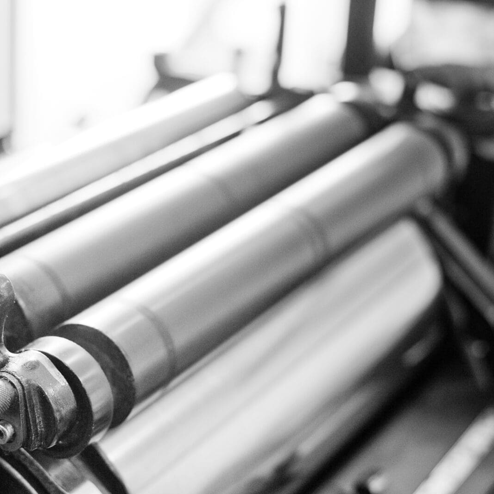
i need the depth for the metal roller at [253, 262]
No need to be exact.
113 cm.
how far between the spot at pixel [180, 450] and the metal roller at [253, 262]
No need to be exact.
15 cm.
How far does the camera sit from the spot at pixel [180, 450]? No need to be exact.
110 cm.
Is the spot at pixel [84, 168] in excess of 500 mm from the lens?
Yes.
